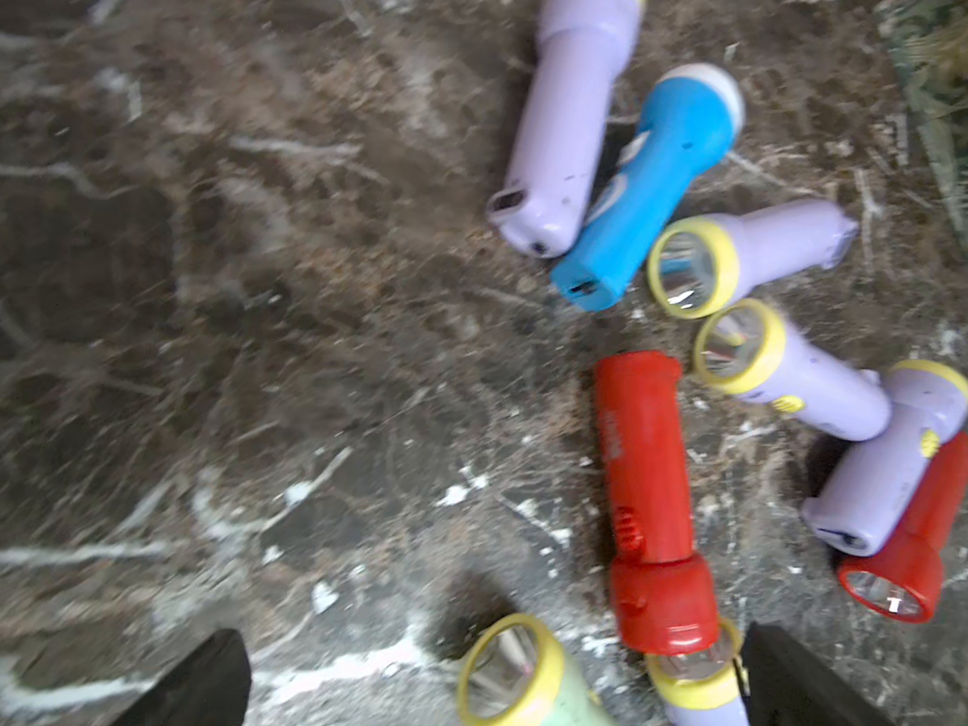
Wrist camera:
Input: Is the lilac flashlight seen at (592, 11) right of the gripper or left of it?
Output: right
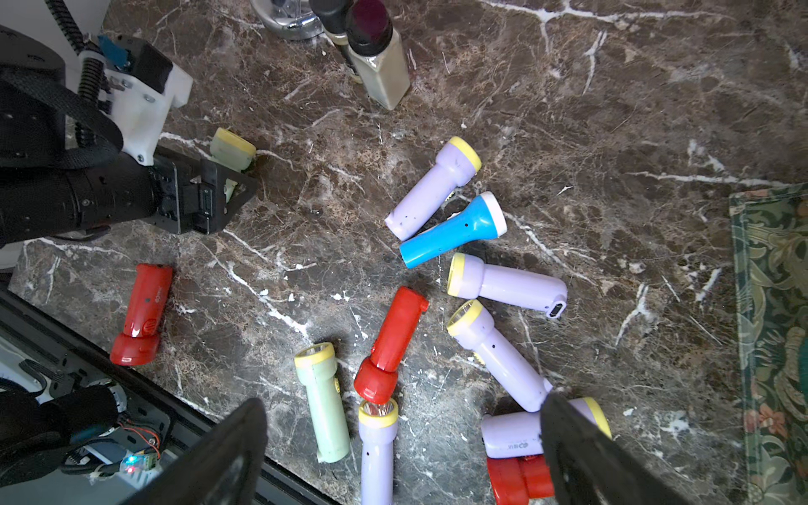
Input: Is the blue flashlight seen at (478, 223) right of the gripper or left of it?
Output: right
